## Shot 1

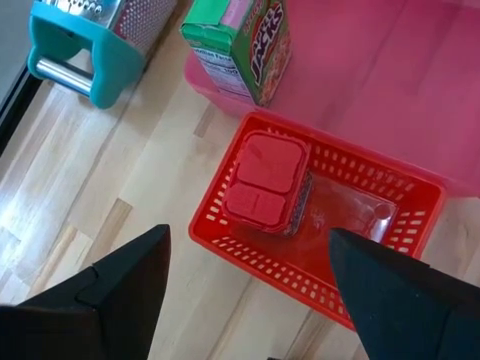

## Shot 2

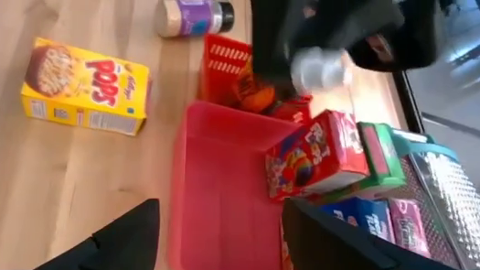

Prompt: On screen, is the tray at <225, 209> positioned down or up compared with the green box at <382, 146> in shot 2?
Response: down

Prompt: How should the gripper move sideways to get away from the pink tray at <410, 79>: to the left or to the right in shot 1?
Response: left

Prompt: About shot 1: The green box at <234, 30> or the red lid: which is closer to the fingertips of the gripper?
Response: the red lid

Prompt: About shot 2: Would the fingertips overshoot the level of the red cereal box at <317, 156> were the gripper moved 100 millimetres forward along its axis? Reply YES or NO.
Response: NO

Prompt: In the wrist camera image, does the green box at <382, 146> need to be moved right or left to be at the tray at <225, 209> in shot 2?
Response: left

